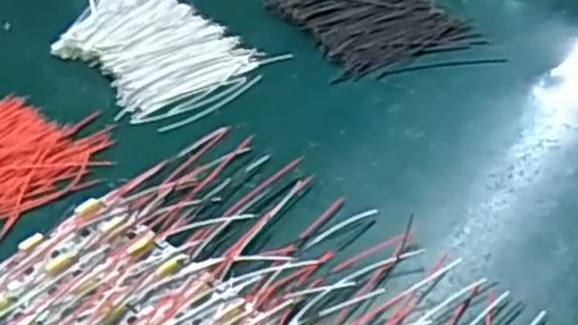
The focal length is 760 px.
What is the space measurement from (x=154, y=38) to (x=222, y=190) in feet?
0.54

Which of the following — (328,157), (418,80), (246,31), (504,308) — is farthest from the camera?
(246,31)

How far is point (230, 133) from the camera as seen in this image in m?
0.46

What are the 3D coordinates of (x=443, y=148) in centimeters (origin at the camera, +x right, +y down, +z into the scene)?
(8.8, -0.8, 43.9)

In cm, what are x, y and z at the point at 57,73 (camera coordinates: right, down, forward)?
(-16.3, -6.3, 53.3)

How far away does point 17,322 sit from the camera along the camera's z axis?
363 millimetres

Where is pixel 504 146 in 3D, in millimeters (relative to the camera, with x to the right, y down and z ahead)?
(122, -9, 431)

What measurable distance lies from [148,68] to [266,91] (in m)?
0.08

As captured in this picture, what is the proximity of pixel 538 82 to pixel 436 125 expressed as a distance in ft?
0.25

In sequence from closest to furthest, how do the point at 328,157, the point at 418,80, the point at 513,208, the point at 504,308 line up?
the point at 504,308 < the point at 513,208 < the point at 328,157 < the point at 418,80

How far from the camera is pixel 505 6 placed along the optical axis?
0.54m

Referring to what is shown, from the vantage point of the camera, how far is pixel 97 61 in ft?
1.72

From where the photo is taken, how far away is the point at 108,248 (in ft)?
1.29

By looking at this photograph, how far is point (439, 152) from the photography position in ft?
1.43

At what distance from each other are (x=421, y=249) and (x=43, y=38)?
1.121ft

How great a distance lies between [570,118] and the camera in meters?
0.44

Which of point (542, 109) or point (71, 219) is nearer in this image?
point (71, 219)

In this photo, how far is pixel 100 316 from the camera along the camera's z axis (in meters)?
0.36

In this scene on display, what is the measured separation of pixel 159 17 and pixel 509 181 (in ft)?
0.93

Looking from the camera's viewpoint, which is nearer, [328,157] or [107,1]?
[328,157]

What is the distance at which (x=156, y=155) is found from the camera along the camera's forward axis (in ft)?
1.50

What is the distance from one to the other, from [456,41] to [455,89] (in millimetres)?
49

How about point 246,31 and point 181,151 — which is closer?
point 181,151
